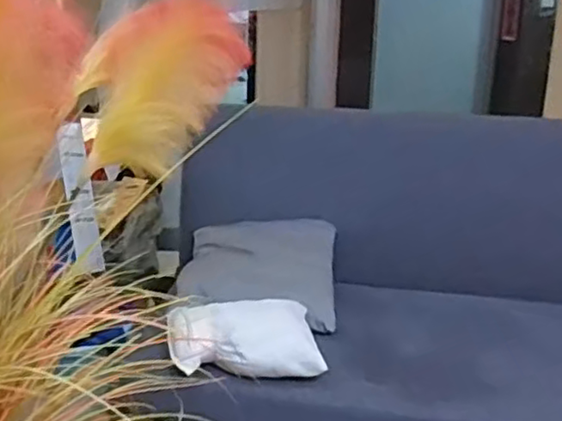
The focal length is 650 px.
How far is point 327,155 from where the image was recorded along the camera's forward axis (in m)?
1.846

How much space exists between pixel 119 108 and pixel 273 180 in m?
1.231

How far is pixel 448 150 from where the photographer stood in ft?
5.641

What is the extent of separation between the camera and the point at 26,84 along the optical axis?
1.754 ft

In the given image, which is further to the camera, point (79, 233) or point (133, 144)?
point (79, 233)

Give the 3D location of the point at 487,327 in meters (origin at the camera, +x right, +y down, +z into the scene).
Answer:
(0.427, 0.242, 1.425)

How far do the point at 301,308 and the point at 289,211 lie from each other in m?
0.605

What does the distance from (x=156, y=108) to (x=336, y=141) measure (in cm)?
121.7

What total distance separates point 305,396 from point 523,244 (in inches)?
31.76

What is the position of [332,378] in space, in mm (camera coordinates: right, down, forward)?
(91, 298, 1200)

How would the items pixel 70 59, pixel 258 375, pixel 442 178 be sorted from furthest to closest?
pixel 442 178 → pixel 258 375 → pixel 70 59

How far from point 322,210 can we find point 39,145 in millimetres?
1374

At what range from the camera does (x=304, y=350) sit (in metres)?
1.189

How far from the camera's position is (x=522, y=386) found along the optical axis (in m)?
1.372

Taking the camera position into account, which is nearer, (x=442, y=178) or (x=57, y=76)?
(x=57, y=76)

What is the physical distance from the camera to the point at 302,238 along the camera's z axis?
1486 millimetres

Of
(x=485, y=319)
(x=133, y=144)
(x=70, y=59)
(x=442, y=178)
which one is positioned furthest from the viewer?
(x=442, y=178)

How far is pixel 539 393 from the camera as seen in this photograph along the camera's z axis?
1.355m

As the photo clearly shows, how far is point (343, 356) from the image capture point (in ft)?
4.133

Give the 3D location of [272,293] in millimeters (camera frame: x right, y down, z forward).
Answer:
(-18, 173, 1385)

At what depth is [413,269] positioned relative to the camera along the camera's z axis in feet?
6.040

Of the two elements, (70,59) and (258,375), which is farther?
(258,375)

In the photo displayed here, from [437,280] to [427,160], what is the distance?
0.335 m
